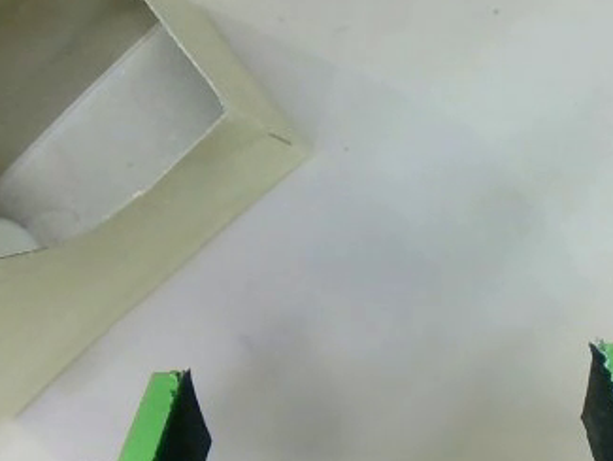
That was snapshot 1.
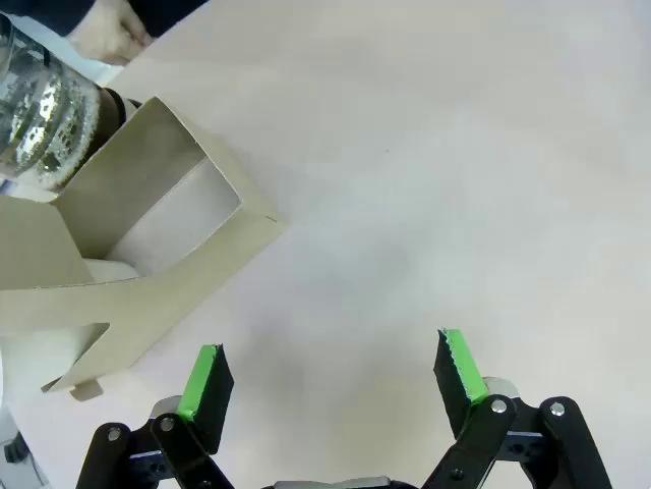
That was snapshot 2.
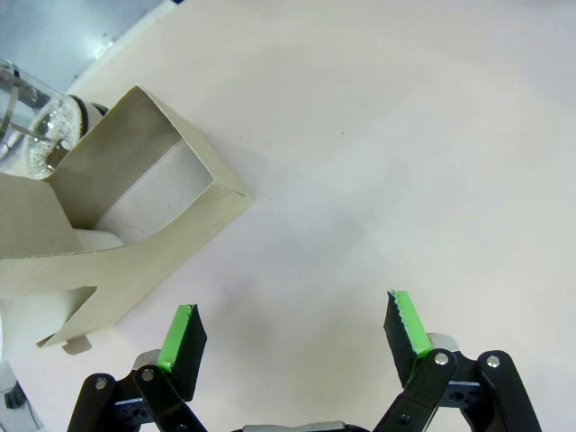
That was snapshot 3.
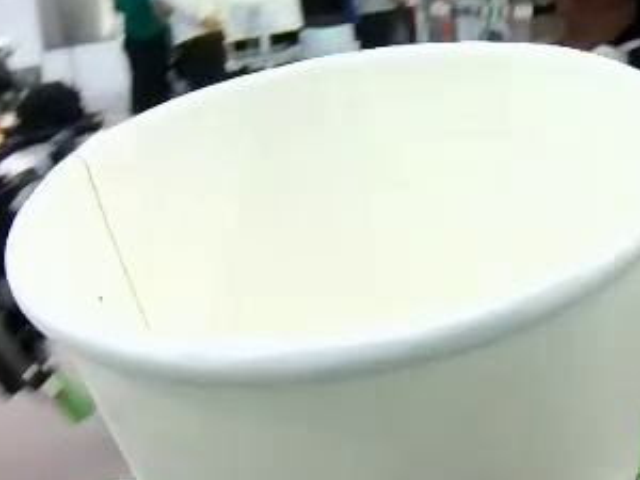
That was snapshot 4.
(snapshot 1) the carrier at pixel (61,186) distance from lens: 28.0cm.
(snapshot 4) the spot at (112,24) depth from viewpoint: 610.7cm.
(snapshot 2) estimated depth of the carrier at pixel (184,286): 21.4cm.
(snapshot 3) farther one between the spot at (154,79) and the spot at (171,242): The spot at (154,79).
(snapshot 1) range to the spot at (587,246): 22.7cm.
